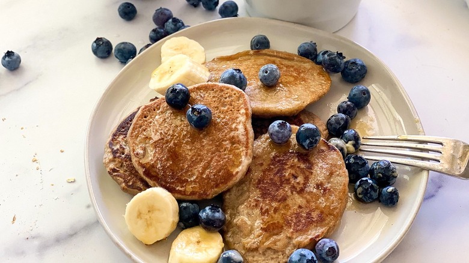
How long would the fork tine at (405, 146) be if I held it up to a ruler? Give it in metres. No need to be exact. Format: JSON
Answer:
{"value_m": 0.05}
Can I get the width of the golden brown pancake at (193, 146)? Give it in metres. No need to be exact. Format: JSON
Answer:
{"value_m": 0.07}
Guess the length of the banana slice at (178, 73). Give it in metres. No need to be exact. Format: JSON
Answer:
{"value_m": 0.04}
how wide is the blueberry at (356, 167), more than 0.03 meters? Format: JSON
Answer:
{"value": false}
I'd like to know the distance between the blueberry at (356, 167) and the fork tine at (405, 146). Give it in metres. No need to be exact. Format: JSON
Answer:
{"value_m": 0.03}
